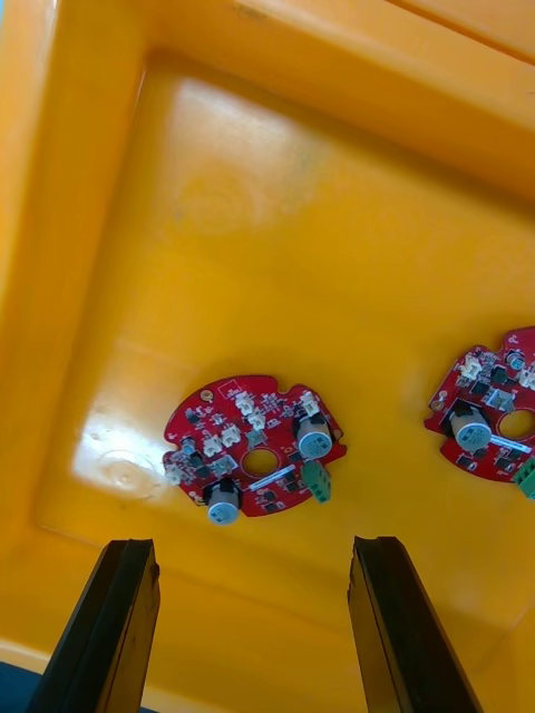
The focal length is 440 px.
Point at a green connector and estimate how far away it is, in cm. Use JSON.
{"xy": [314, 476], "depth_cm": 22.6}
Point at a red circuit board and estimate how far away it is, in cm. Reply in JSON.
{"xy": [212, 409], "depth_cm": 21.9}
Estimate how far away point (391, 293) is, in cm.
20.8
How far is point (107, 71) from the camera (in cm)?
16.1
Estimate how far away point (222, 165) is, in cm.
19.5
